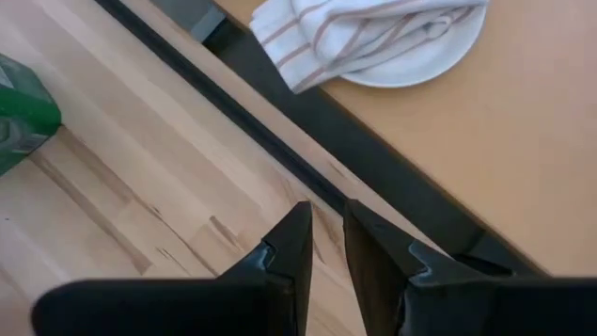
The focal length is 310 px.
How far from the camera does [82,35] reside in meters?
0.386

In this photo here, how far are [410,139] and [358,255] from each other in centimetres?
29.9

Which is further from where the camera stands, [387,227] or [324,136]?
[324,136]

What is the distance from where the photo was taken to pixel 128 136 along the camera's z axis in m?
0.369

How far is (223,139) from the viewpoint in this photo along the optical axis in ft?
1.197

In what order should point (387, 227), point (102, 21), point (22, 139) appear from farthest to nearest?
point (102, 21)
point (22, 139)
point (387, 227)

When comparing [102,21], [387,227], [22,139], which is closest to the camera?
[387,227]

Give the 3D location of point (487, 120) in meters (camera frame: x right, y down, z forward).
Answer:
(0.225, -0.057, 0.362)

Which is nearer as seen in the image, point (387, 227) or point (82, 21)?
point (387, 227)

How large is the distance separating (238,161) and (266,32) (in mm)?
153

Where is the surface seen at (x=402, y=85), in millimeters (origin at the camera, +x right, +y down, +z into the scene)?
(118, -94, 344)

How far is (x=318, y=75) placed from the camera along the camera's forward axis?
0.338 m

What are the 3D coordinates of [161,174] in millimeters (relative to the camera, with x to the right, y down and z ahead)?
(-164, 8, 362)

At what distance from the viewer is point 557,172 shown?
1.162 feet

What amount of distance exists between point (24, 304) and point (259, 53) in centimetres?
40.6

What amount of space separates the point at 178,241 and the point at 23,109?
214 millimetres

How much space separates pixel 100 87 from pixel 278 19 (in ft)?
0.782

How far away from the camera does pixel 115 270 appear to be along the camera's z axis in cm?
35.0

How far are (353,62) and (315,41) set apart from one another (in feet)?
0.165

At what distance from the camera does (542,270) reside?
0.342 metres

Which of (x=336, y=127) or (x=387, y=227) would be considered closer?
(x=387, y=227)

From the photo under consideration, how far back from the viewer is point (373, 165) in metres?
0.361

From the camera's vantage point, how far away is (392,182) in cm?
35.8
